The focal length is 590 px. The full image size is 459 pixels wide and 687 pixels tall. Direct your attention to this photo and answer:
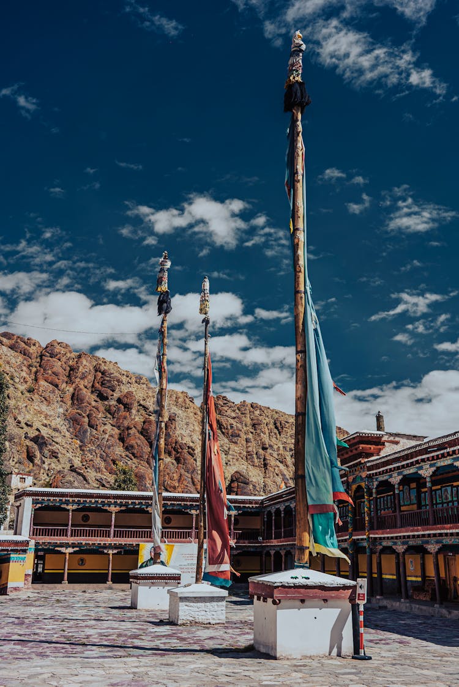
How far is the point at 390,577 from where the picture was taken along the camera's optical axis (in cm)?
2839

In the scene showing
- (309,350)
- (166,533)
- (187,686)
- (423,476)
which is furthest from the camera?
(166,533)

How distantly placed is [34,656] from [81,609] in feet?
39.7

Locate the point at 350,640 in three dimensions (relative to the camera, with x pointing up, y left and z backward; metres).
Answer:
(-4.65, -1.90, -9.28)

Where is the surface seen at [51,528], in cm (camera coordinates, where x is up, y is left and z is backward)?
(-1116, 1073, -3566)

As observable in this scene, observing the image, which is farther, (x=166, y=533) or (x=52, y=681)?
(x=166, y=533)

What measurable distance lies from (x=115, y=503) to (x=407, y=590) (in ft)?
63.0

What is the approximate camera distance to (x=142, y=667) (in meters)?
8.50

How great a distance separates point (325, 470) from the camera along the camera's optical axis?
9664mm

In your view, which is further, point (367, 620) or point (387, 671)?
point (367, 620)

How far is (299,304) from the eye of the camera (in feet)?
35.2

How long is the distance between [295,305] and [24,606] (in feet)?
57.5

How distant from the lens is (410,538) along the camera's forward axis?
73.9ft

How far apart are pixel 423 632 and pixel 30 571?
82.0 ft

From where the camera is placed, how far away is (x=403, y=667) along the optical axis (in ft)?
29.5

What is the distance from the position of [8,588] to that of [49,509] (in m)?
7.78

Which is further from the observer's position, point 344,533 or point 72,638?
point 344,533

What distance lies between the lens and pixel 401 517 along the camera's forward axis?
23.6 meters

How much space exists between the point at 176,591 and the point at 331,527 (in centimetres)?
655

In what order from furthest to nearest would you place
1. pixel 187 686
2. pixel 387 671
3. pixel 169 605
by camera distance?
pixel 169 605 > pixel 387 671 > pixel 187 686

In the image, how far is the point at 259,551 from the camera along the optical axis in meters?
40.2

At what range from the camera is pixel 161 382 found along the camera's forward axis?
2088 centimetres

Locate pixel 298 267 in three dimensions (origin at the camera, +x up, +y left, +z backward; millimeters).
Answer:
(1405, -1274, -10969)
